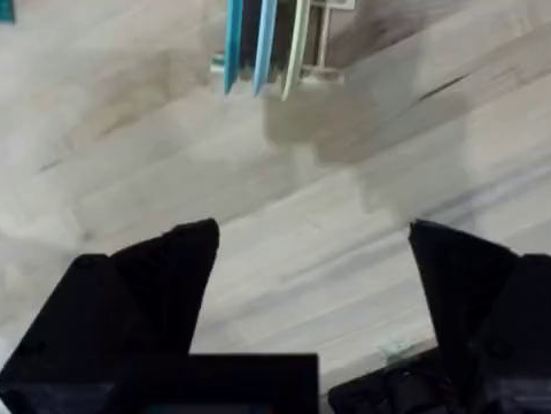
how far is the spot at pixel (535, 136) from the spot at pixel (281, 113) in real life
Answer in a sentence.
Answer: It comes to 25.5 cm.
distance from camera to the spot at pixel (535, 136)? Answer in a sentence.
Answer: The camera is 39.9 cm from the spot at pixel (535, 136).
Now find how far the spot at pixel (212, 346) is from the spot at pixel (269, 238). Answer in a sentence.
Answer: It's about 15.6 cm.
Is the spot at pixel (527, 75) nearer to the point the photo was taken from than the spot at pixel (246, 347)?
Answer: yes
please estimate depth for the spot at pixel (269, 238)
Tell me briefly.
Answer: Approximately 46.2 cm.
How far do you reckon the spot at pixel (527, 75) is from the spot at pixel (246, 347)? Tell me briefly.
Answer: Roughly 42.2 cm.
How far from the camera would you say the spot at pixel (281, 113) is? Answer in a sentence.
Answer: The camera is 42.0 cm from the spot at pixel (281, 113).
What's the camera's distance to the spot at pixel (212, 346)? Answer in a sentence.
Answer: I'd say 51.0 cm.
